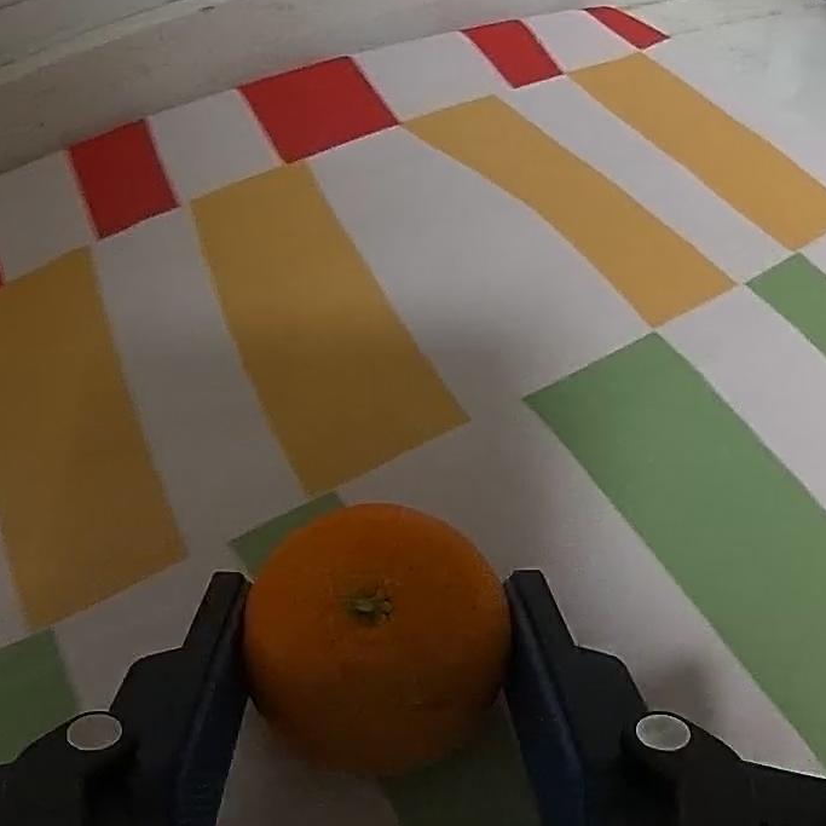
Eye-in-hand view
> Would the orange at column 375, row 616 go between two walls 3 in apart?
Yes
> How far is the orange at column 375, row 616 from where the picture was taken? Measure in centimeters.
9.9 cm
